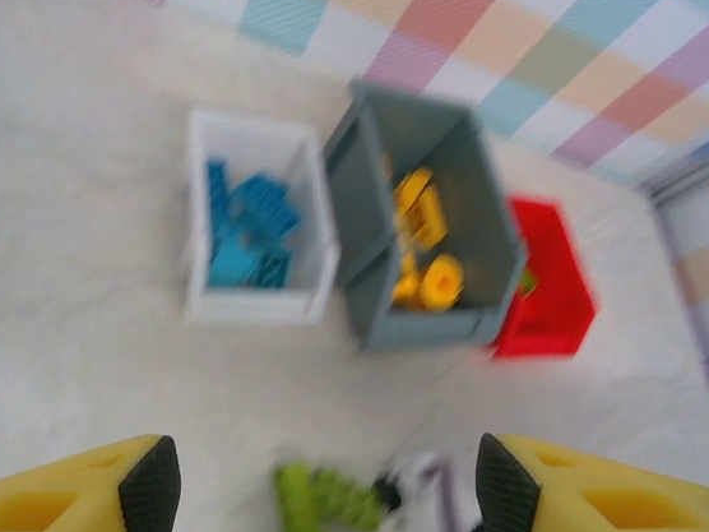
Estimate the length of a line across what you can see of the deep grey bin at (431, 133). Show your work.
True size ~ 25.0 cm
Edge pixels: (415, 94), (438, 342)
Size in pixels = sqrt((438 - 415)**2 + (342 - 94)**2) = 249 px
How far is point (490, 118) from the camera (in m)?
0.740
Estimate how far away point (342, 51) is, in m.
0.640
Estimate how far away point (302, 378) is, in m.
0.454
